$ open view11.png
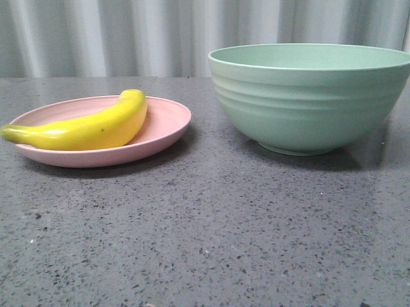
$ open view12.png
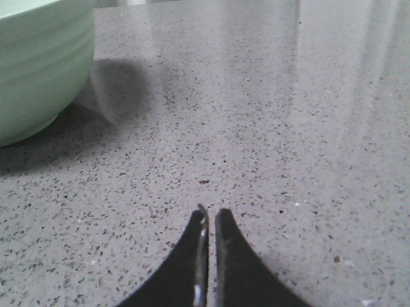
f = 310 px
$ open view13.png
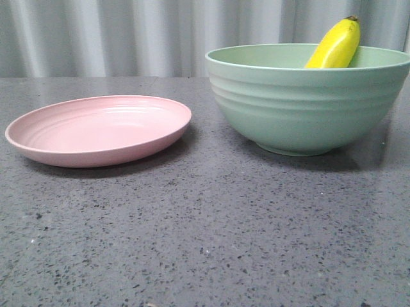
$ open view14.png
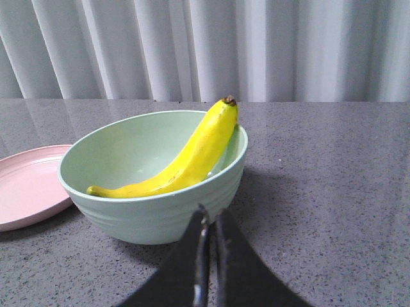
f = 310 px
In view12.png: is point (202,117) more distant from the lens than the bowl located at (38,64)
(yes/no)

Yes.

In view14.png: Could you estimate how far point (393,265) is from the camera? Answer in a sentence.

Its depth is about 0.284 m.

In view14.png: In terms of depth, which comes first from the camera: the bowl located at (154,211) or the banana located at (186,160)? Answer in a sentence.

The nearer one is the bowl.

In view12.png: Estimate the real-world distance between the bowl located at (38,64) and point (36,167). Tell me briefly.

roughly 0.072 m

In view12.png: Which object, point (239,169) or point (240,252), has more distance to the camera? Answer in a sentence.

That would be point (239,169).

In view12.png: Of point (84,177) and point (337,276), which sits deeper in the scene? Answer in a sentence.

It's point (84,177).

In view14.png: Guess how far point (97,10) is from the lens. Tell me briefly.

Somewhere near 0.735 m.

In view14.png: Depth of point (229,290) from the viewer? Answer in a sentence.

It's roughly 0.067 m from the lens.

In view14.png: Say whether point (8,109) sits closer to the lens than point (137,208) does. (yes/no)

No.

